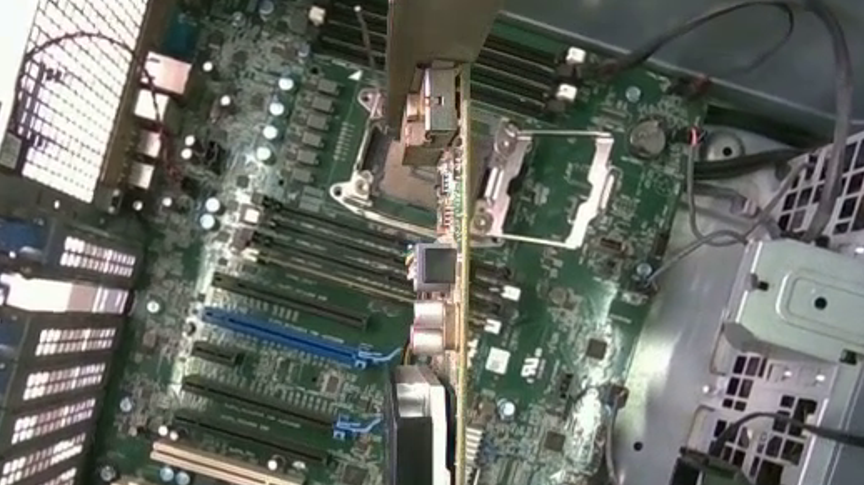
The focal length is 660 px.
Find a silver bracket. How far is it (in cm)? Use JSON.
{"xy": [808, 300], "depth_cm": 30.2}
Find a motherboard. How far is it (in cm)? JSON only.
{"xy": [289, 222], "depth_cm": 37.2}
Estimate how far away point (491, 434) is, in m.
0.381
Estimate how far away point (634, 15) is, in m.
0.331
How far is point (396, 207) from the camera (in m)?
0.375
